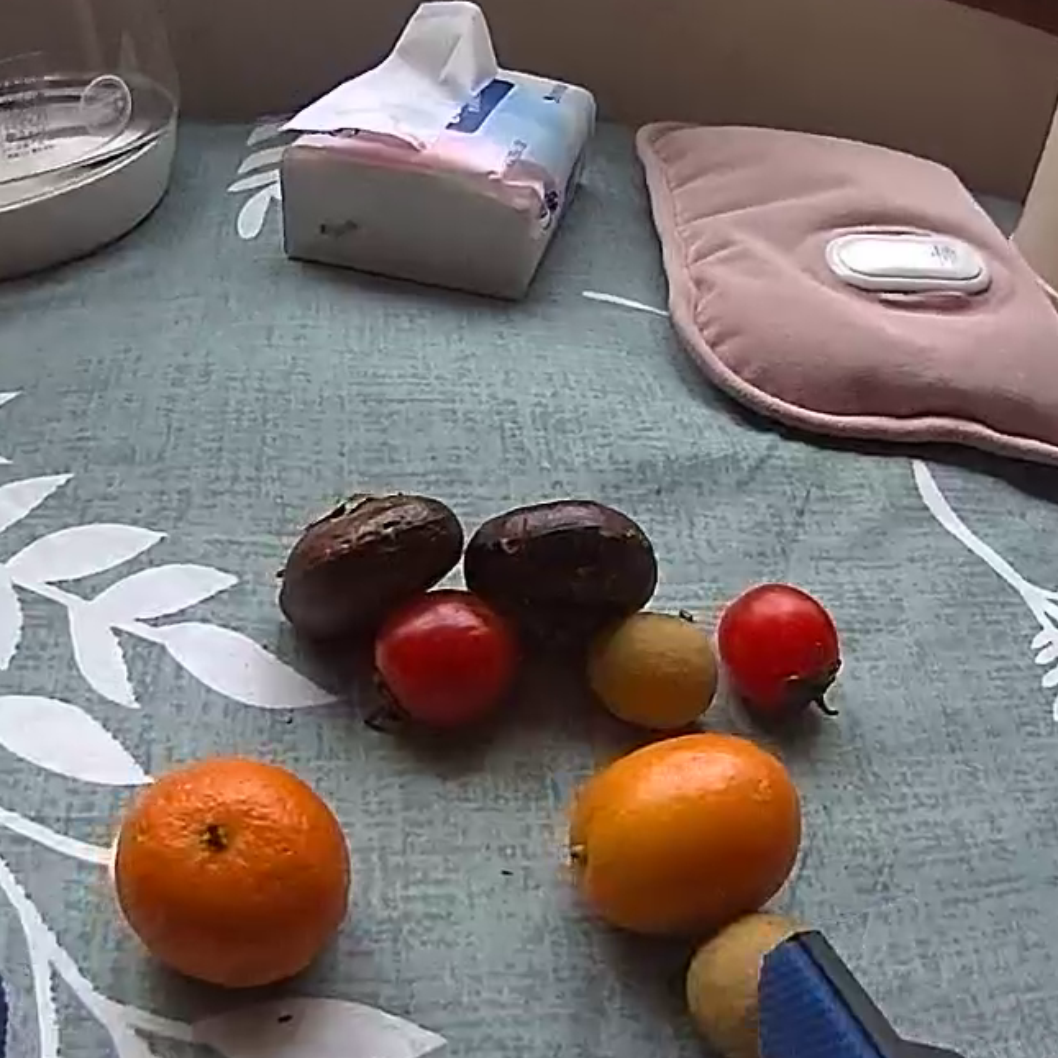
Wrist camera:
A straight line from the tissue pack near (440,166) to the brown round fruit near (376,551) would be 176 mm long.
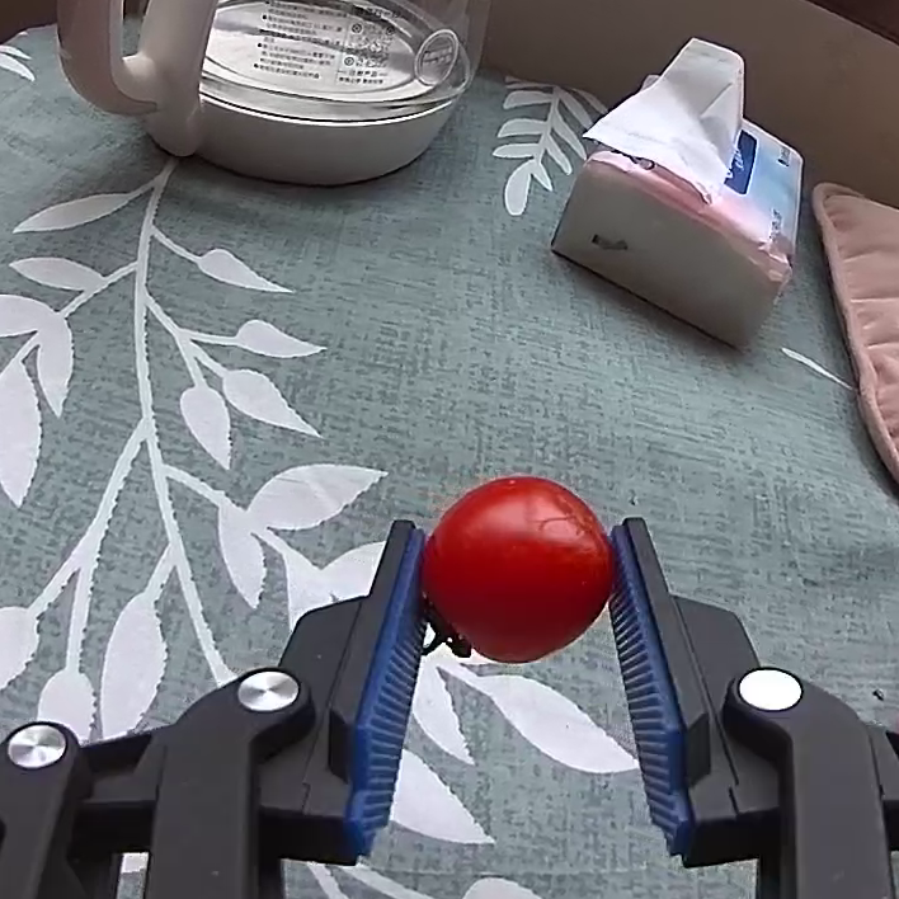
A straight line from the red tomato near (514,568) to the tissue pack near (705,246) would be 210 mm long.
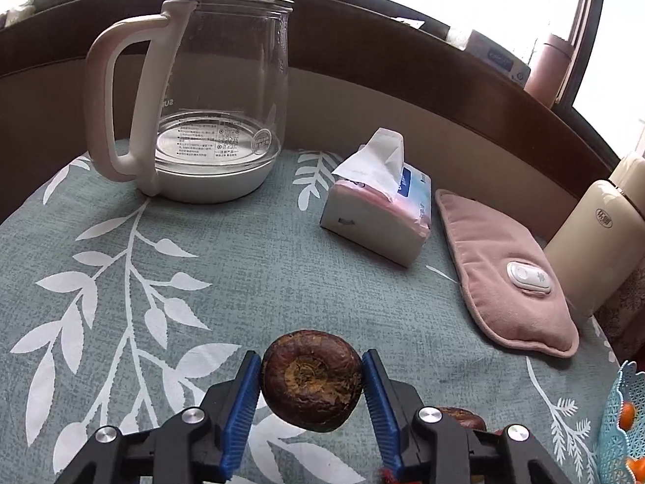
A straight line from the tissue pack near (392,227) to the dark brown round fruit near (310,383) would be 172 mm long.
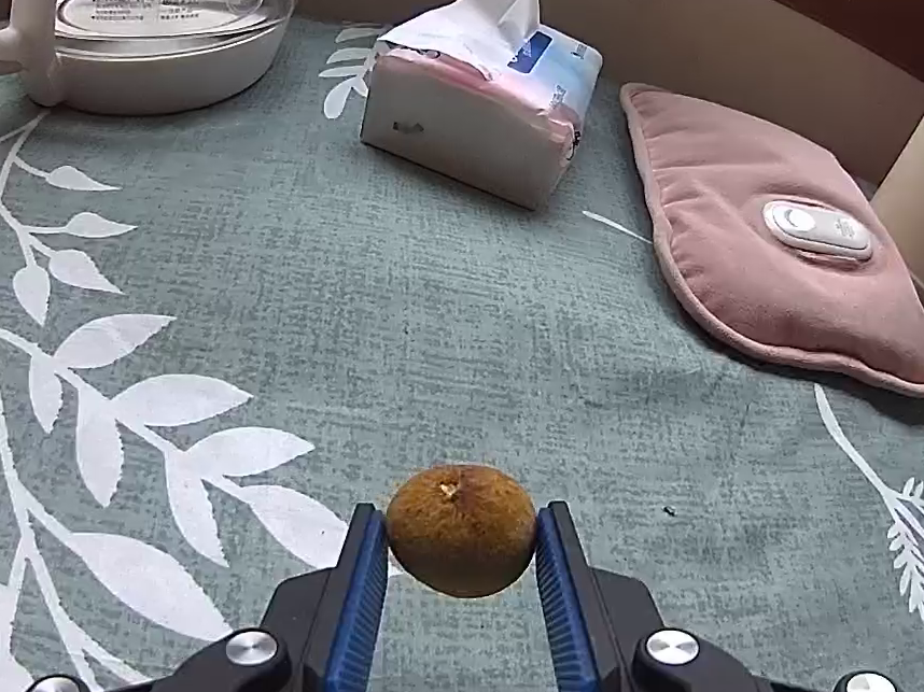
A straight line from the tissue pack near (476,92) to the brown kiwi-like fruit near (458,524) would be 207 mm long.
